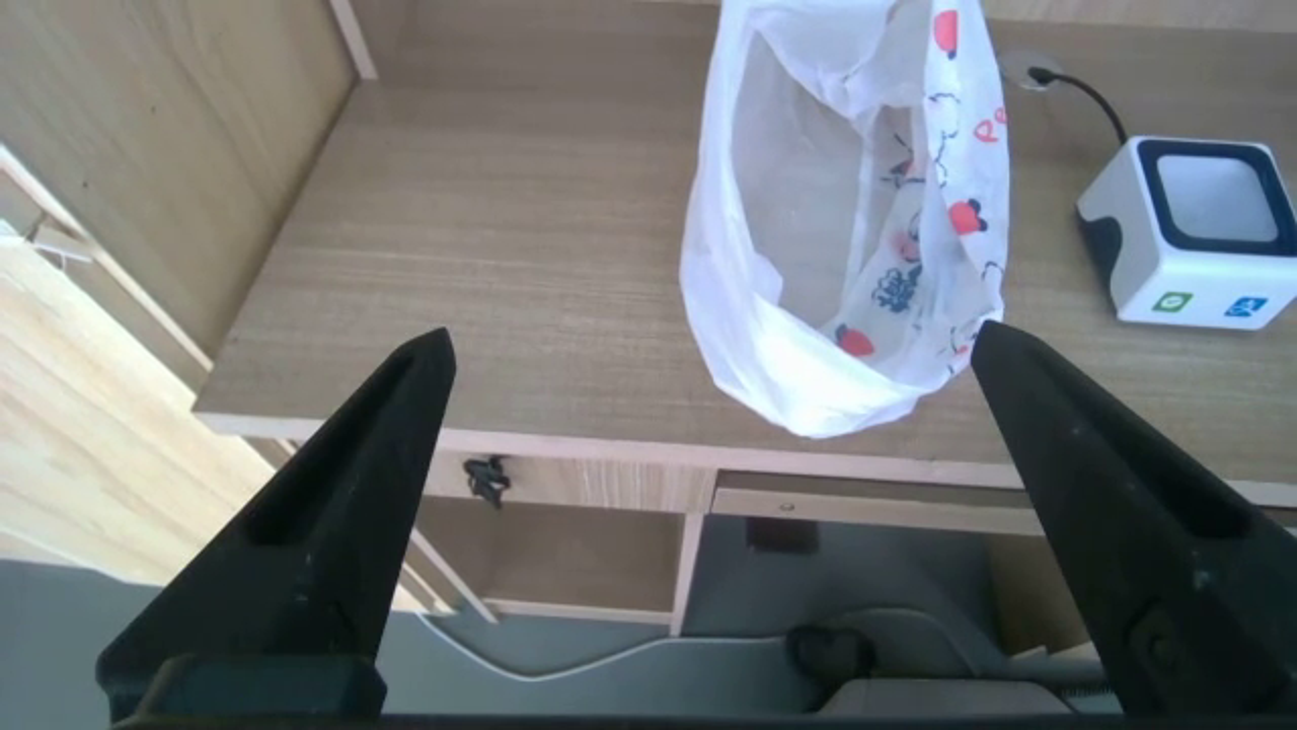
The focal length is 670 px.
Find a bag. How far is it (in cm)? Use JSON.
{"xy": [852, 205], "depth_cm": 49.8}
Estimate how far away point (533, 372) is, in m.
0.418
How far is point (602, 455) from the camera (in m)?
0.406
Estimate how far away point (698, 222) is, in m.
0.385
